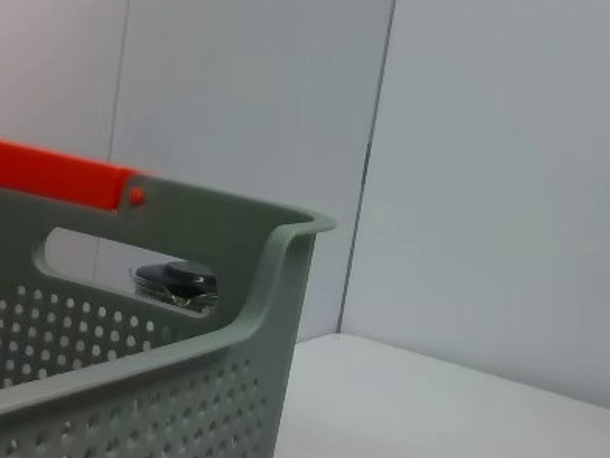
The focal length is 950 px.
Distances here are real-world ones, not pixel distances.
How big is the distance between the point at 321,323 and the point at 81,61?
454mm

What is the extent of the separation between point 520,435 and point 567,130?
0.991 ft

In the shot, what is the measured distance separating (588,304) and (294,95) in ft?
1.143

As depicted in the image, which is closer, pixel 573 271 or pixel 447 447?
pixel 447 447

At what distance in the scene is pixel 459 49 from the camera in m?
0.933

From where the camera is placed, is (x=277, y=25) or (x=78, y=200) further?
(x=277, y=25)

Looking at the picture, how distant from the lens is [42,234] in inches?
19.81

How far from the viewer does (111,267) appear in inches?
27.14

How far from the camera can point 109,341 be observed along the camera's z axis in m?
0.486

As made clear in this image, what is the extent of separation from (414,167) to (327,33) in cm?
18.0

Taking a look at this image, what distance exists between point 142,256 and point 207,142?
0.105m

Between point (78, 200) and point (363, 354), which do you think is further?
point (363, 354)

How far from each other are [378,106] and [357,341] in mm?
247

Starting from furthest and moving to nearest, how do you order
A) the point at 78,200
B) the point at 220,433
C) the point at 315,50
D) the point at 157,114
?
the point at 315,50 → the point at 157,114 → the point at 78,200 → the point at 220,433

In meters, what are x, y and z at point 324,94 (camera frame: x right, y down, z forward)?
(0.018, -0.126, 0.883)

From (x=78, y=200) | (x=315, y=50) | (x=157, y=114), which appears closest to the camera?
(x=78, y=200)

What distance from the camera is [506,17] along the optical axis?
912 millimetres

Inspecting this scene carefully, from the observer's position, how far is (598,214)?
0.896 metres

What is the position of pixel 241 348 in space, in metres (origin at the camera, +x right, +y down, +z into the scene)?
(-0.023, 0.045, 0.354)

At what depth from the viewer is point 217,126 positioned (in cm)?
75.6

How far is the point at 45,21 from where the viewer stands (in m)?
0.587

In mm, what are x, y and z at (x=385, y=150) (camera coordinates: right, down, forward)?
(83, -82, 979)

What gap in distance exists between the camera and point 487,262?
37.26 inches
